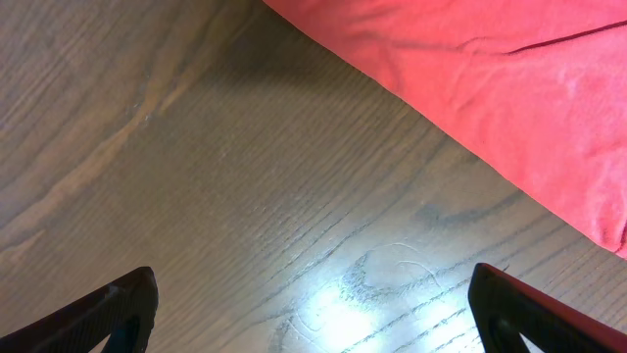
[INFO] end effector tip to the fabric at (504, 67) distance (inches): 8.0
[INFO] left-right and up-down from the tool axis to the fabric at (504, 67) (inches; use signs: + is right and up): [5.0, 1.9]
